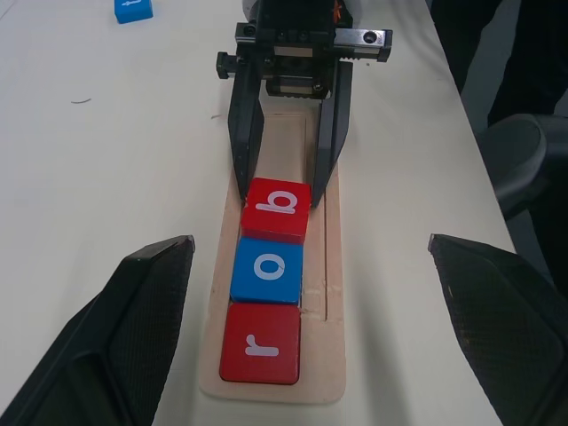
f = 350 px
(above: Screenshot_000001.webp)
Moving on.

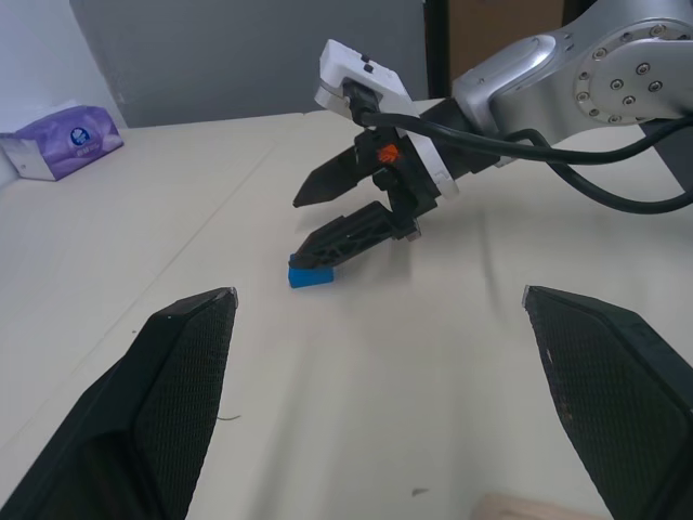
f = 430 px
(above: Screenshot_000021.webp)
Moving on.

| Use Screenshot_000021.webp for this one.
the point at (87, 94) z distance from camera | 78.6 centimeters |
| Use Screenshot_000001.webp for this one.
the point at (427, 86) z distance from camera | 23.9 centimeters |
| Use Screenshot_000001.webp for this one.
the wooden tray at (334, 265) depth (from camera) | 17.0 centimeters |
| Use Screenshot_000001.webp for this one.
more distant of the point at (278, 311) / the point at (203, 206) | the point at (203, 206) |
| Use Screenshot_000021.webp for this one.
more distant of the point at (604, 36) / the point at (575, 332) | the point at (604, 36) |
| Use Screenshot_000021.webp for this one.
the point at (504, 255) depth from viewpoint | 29.8 centimeters |
